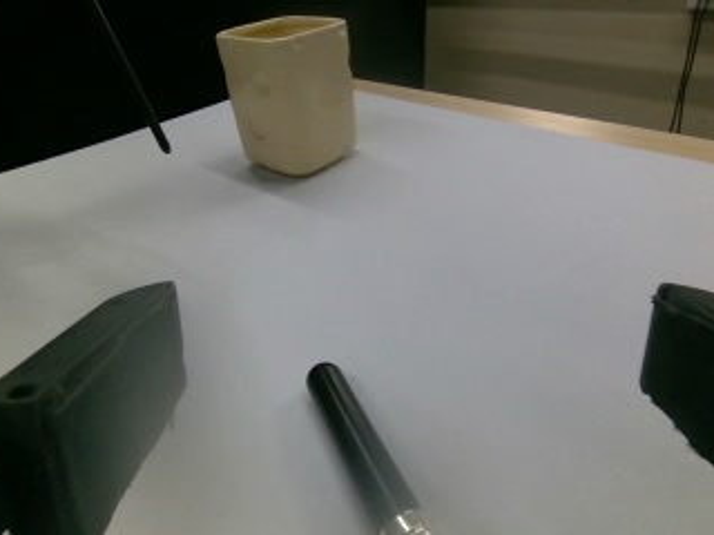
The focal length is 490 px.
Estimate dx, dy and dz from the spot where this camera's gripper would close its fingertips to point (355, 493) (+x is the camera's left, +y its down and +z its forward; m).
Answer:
(0.012, 0.076, 0.065)

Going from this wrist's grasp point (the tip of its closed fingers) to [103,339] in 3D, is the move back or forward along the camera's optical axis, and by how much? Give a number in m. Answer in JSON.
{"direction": "back", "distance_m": 0.042}

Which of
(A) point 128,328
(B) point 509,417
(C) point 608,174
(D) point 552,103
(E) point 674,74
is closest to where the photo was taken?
(A) point 128,328

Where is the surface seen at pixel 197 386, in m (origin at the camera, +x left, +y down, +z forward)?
(0.075, 0.056, 0.228)

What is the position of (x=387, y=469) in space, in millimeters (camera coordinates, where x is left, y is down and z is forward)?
(-10, 70, 167)

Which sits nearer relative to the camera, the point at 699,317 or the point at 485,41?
the point at 699,317

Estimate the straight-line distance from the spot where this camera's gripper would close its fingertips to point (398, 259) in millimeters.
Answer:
182

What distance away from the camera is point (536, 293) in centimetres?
25.5

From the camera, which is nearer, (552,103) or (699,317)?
(699,317)

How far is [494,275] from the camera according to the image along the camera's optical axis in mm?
271

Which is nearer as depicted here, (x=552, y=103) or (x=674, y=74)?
(x=674, y=74)

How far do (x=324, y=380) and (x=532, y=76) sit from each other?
1.539m

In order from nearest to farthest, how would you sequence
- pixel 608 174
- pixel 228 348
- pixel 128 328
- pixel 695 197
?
pixel 128 328 → pixel 228 348 → pixel 695 197 → pixel 608 174

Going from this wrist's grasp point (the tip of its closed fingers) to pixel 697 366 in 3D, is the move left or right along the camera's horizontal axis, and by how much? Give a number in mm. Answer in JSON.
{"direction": "right", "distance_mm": 43}

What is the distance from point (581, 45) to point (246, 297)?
1431 mm

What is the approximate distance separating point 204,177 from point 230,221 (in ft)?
0.308

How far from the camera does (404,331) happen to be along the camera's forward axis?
0.243m

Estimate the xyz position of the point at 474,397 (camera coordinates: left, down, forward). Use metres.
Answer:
(-0.050, 0.056, 0.205)

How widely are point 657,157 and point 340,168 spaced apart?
24.8cm

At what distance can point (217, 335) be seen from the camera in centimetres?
25.6

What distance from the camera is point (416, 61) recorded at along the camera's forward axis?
53.45 inches

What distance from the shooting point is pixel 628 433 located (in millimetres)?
183

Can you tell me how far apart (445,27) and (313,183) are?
4.812ft

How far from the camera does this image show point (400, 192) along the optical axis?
1.194 feet

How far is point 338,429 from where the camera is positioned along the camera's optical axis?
0.187m

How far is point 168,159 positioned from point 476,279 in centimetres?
34.0

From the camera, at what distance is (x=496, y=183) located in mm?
358
